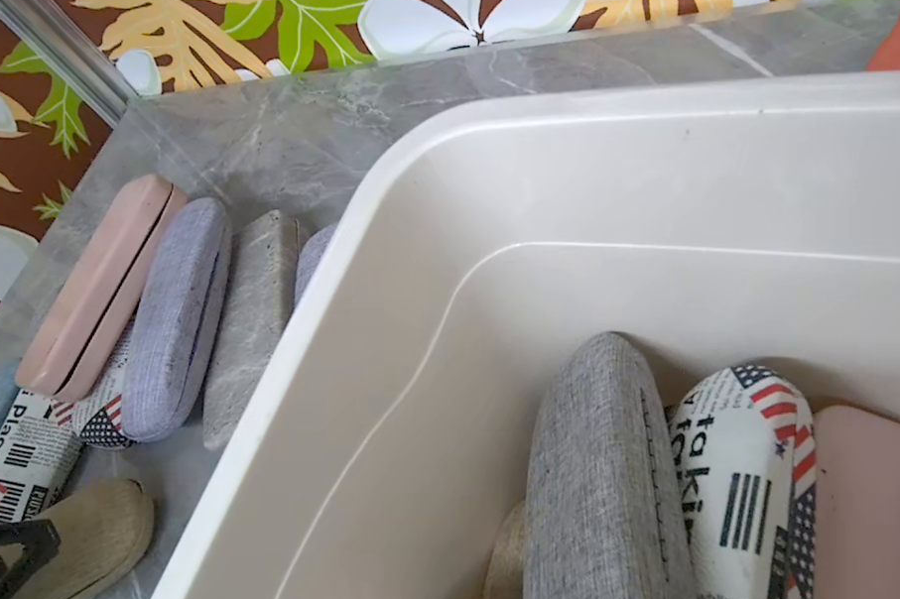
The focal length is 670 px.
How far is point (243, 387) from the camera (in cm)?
41.4
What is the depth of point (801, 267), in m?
0.21
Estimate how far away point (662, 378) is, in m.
0.29
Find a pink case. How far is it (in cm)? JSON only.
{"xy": [77, 335], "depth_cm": 44.2}
